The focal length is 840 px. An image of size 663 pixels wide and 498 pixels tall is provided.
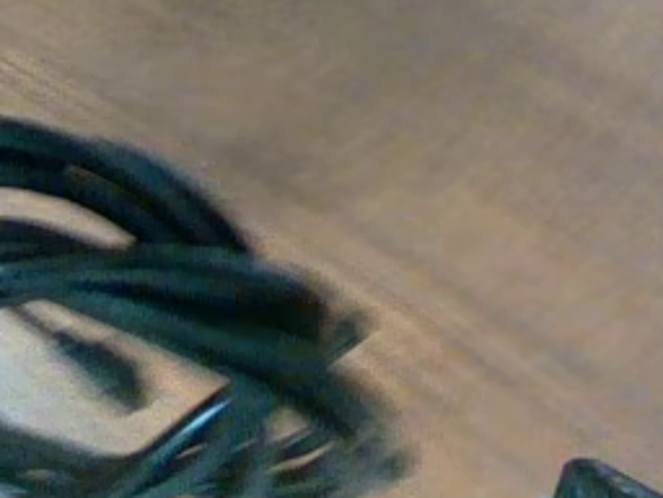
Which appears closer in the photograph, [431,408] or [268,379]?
[268,379]

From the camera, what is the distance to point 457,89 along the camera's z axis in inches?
15.82

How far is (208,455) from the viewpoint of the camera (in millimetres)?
183

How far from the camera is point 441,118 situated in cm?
39.8

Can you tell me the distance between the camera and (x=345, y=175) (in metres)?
0.394

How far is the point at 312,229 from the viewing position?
1.269ft

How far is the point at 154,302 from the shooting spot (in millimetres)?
144

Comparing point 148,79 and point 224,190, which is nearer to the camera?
point 224,190

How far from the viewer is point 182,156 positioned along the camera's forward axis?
406 millimetres

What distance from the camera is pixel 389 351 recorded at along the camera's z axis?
36.5 centimetres

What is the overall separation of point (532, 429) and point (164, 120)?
0.215 meters

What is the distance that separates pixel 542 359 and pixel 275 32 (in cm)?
19.7

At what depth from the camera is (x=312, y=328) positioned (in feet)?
0.524

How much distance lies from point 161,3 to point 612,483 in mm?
396

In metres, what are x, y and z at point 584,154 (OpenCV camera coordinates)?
(0.104, -0.041, 0.385)

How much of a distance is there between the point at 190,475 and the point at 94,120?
27.5cm

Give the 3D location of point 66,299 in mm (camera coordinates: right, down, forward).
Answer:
(-47, 9, 144)

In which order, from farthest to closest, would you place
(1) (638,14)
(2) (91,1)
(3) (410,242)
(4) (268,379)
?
(2) (91,1) → (1) (638,14) → (3) (410,242) → (4) (268,379)

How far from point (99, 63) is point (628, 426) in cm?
29.4

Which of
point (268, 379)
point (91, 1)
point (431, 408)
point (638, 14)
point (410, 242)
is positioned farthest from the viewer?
point (91, 1)

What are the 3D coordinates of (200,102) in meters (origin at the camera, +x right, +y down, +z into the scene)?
(-0.065, -0.073, 0.416)

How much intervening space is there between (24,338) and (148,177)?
0.268 meters

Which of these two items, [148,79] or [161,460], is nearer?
[161,460]
